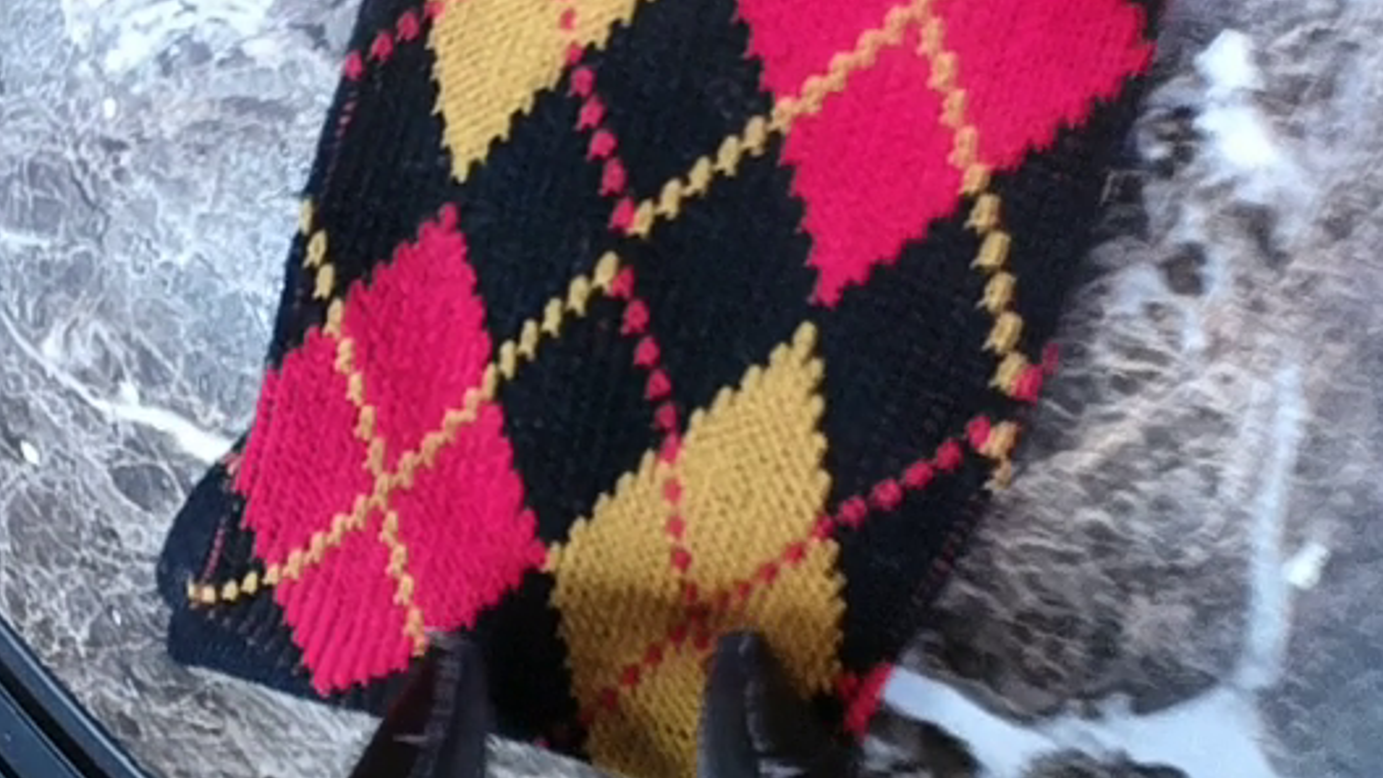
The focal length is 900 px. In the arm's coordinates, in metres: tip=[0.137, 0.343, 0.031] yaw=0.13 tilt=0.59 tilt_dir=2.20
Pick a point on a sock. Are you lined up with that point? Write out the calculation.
Sock: pixel (755, 37)
Spot straight below the gripper: (630, 645)
Gap right in the picture: about 0.013 m
Gap up in the picture: about 0.059 m
Picture right, in the arm's axes = (cos(yaw), sin(yaw)) = (cos(0.13), sin(0.13)) = (0.992, 0.130)
Picture up, in the arm's axes = (-sin(yaw), cos(yaw)) = (-0.130, 0.992)
Move = gap right * picture right + gap up * picture up = 0.013 * (0.992, 0.130) + 0.059 * (-0.130, 0.992) = (0.005, 0.060) m
Goal = tip + move = (0.137, 0.343) + (0.005, 0.060) = (0.142, 0.403) m
Distance to move = sqrt(0.005^2 + 0.060^2) = 0.060 m
Lined up (within 0.02 m)? 0.060 >= 0.02, so no
